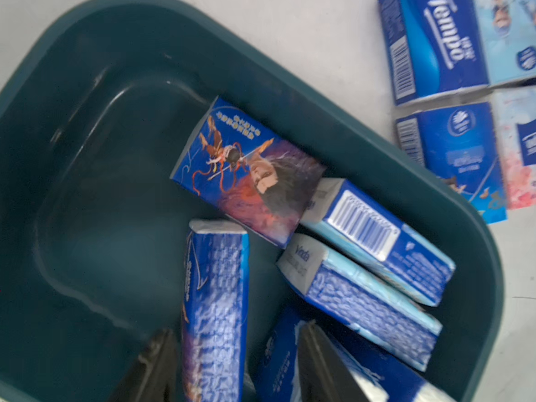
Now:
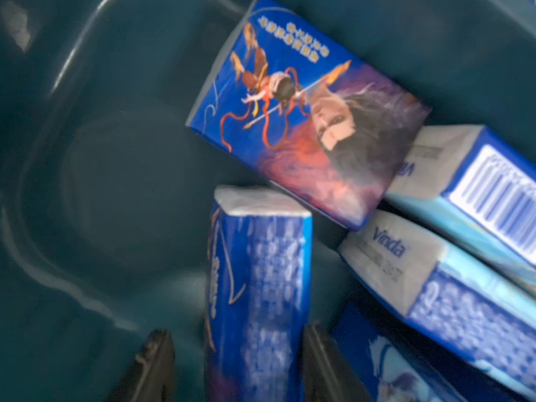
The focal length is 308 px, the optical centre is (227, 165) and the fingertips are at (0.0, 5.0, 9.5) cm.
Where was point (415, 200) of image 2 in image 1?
[311, 223]
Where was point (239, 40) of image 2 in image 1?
[204, 126]
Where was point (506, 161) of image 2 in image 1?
[358, 199]
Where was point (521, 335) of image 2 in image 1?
[377, 306]
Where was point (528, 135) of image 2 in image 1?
[379, 184]
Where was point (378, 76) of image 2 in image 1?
[292, 147]
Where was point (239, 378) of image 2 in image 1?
[203, 338]
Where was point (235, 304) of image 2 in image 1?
[201, 289]
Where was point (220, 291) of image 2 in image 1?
[192, 282]
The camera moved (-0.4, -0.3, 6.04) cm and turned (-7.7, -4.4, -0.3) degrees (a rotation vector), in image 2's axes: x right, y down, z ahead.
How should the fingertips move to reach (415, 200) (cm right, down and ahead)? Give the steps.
In image 1: (311, 223)
Lens distortion: small
With the camera's turn undone = (311, 223) rotated by (7.7, 4.4, 0.3) degrees = (335, 182)
Parallax in x = 335 - 415 = -80 px
Pixels from centre = 335 - 227 = 108 px
Depth = (focal length * move right - pixels from centre * move ahead) / parallax = (308 * (-0.4) - 108 * 6.04) / (-80) = (-123.2 - 652.32) / (-80) = -775.52 / (-80) = 9.7 cm
Right of the camera = (x - centre x) * depth / focal length = (415 - 227) * 9.7 / 308 = 5.9 cm
Down from the camera = (y - centre y) * depth / focal length = (200 - 165) * 9.7 / 308 = 1.1 cm
From the fingertips = (right, down, depth) - fingertips = (5.9, 1.1, 9.7) - (0.0, 5.0, 9.5) = (5.9, -3.9, 0.2) cm
Would the fingertips close on that exact spot? no
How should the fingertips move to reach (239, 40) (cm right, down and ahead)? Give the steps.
In image 1: (204, 126)
Lens distortion: small, but non-square pixels can throw off triangulation
Estimated depth ~ 10.7 cm
Right of the camera ~ 0.4 cm
Down from the camera ~ -4.1 cm
From the fingertips = (right, down, depth) - fingertips = (0.4, -4.1, 10.7) - (0.0, 5.0, 9.5) = (0.4, -9.1, 1.2) cm
Would the fingertips close on that exact spot? no
